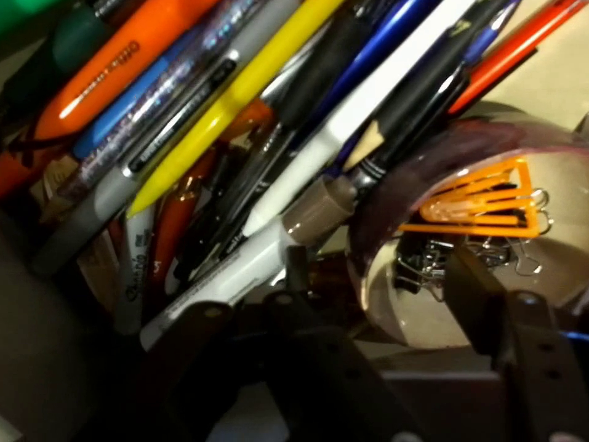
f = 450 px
Operator: Which one is closer to the lens, the surface at [568, 417] or the surface at [83, 252], in this image?
Robot: the surface at [568, 417]
Operator: Which has the larger distance to the camera, the surface at [546, 383] or the surface at [82, 53]?
Robot: the surface at [82, 53]
Operator: Camera-to-surface at [374, 43] range? Report lengths in inches.
Robot: approximately 5.2in
Operator: Of the two, the surface at [39, 53] and the surface at [528, 265], which is closest to the camera?
Robot: the surface at [39, 53]
Operator: how far between the surface at [528, 265] and the surface at [568, 417]
Report lengths in inches.
Robot: approximately 5.5in
Operator: what's the real distance the surface at [82, 53] to the surface at [39, 53]
Report lengths in inches.
Robot: approximately 0.5in
